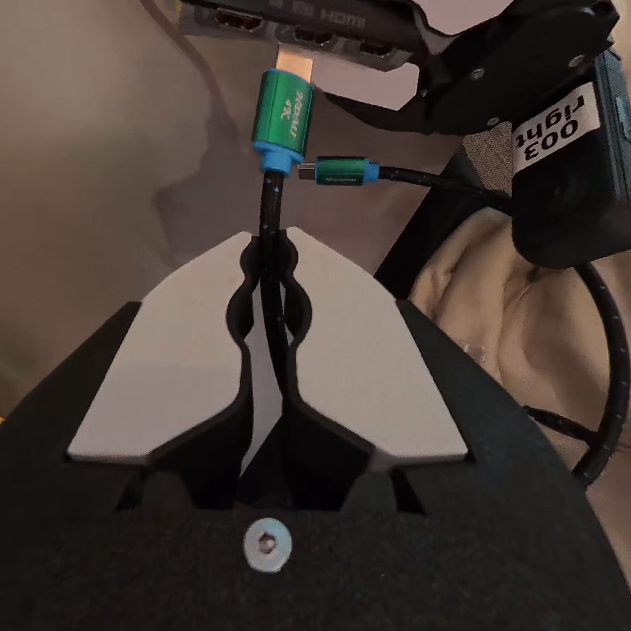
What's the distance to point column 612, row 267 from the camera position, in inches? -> 13.7 inches
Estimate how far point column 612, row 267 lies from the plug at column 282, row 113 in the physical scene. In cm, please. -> 33.6 centimetres
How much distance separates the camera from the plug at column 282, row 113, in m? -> 0.122 metres
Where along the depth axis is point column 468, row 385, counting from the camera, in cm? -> 8.0 centimetres
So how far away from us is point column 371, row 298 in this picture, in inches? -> 3.8 inches
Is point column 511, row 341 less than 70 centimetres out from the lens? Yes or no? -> yes
